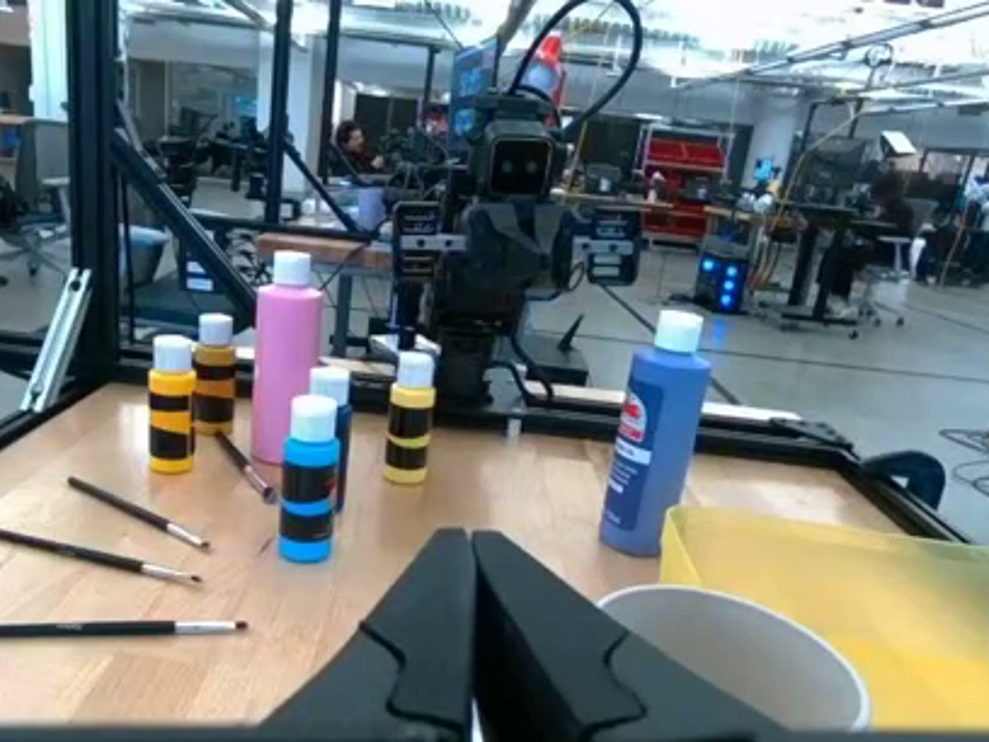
[request] How far to go forward till I'm level with the white cap seen at (311, 408)? Roughly is fine.
[reply] about 13 in
[request] Compute the distance from the fingertips to the blue bottle seen at (672, 372). Roughly is fine.
[reply] about 17 in
[request] How should I move, left or right, to get my gripper in line with the white cap seen at (311, 408)?
[reply] left
